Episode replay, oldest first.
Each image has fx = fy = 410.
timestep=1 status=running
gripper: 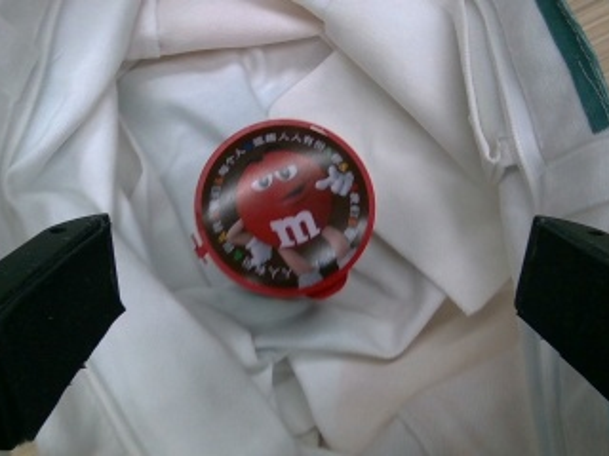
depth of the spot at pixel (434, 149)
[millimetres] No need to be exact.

222 mm

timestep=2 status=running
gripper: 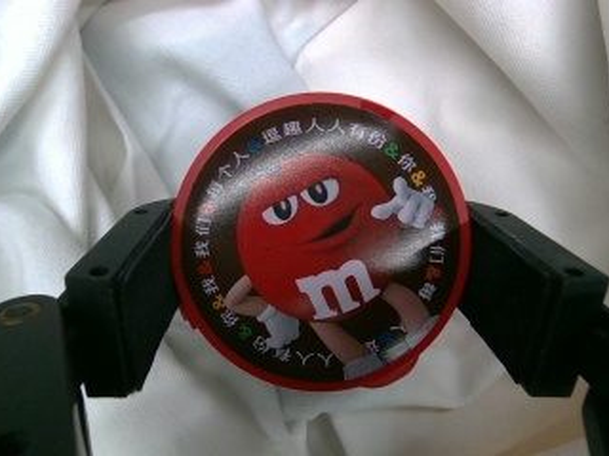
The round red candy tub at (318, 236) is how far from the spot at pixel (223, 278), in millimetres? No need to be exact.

22 mm

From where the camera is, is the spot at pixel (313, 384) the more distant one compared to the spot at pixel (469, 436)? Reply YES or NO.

NO

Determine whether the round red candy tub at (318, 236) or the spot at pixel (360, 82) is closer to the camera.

the round red candy tub at (318, 236)

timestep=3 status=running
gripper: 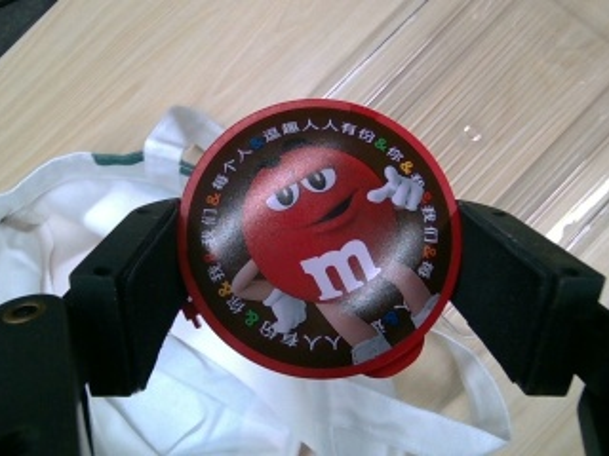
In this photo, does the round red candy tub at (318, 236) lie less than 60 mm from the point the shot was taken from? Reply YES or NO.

NO

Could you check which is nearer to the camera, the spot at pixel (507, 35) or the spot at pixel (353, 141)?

the spot at pixel (353, 141)

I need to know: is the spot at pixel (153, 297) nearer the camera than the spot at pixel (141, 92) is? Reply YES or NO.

YES

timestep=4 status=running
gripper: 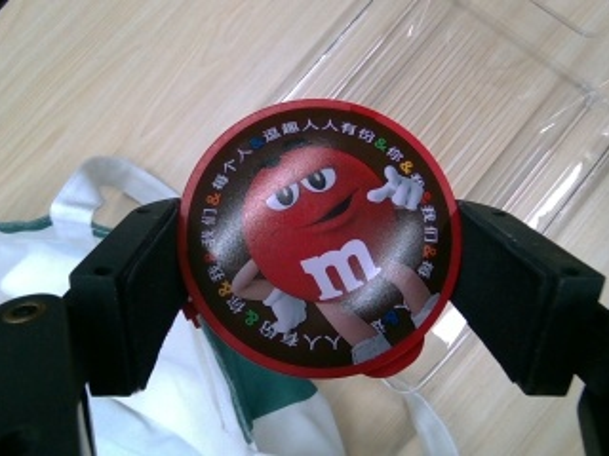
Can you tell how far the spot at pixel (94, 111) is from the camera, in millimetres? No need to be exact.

318 mm

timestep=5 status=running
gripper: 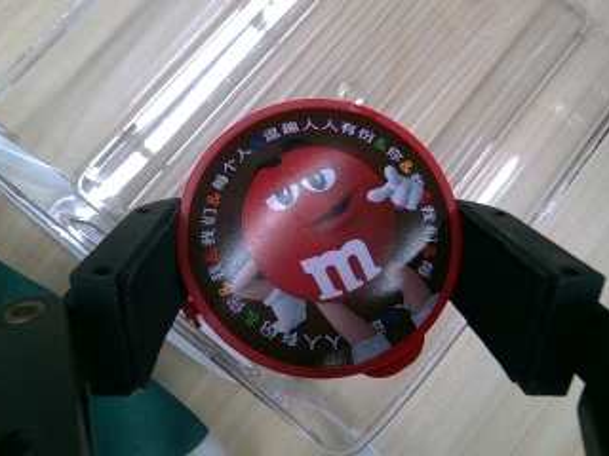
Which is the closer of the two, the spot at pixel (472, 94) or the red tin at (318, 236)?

the red tin at (318, 236)

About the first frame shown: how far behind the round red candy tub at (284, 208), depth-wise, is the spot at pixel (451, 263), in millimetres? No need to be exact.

46 mm

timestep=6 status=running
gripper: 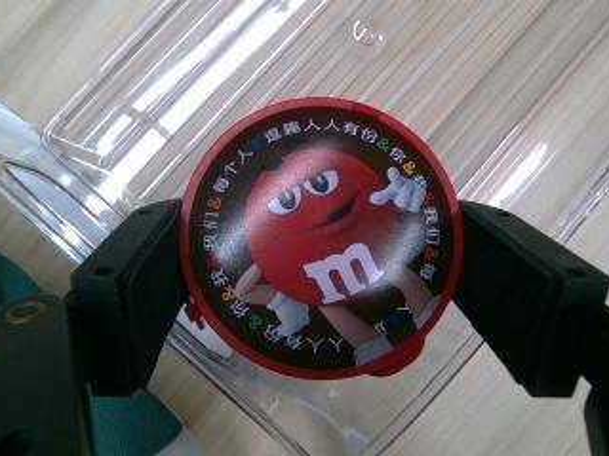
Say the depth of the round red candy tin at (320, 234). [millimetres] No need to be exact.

90 mm

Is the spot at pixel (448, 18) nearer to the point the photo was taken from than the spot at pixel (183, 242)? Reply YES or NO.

NO

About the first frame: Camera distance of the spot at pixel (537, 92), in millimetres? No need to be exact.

158 mm

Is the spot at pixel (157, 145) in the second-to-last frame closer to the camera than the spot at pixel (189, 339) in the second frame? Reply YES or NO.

NO

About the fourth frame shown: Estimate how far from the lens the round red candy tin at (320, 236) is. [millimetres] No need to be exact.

92 mm

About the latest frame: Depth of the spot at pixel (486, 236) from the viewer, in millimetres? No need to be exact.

89 mm

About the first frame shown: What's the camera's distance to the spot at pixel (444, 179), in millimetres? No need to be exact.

219 mm

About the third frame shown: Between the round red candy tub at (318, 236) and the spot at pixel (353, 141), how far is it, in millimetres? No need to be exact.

23 mm

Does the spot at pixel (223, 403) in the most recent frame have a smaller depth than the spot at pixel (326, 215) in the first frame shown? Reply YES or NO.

NO

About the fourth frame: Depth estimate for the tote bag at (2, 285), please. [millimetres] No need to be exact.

261 mm

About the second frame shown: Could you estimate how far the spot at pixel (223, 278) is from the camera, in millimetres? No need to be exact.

89 mm

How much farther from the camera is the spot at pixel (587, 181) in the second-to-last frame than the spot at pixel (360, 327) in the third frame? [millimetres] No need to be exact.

140 mm

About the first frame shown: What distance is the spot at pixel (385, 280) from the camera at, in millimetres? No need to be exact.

213 mm

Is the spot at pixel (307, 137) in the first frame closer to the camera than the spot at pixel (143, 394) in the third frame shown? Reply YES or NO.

YES

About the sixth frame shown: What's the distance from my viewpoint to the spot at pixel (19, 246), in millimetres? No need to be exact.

167 mm

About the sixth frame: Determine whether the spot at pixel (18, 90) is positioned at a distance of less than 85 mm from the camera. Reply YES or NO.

NO

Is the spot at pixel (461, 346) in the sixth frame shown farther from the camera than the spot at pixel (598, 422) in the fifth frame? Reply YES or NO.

YES

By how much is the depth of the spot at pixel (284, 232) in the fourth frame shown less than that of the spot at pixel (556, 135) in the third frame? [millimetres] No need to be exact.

222 mm

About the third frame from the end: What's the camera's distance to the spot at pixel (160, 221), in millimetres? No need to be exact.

89 mm

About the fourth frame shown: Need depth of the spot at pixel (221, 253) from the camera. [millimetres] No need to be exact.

91 mm

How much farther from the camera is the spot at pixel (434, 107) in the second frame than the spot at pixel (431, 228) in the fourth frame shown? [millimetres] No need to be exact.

69 mm

